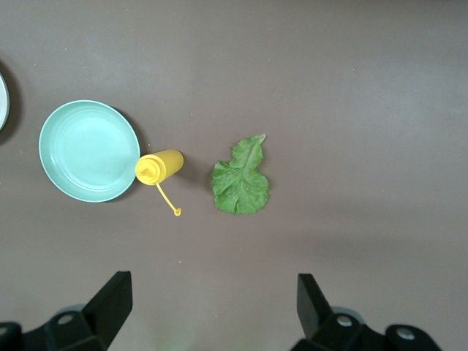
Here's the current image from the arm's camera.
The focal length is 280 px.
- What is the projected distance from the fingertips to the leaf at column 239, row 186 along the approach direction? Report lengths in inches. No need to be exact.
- Roughly 16 inches.
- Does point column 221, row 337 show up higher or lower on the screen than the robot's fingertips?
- Lower.
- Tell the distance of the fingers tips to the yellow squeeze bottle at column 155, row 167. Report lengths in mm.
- Roughly 286 millimeters.
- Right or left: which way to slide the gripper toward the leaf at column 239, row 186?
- Right.
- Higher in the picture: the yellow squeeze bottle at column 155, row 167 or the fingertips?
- The yellow squeeze bottle at column 155, row 167.
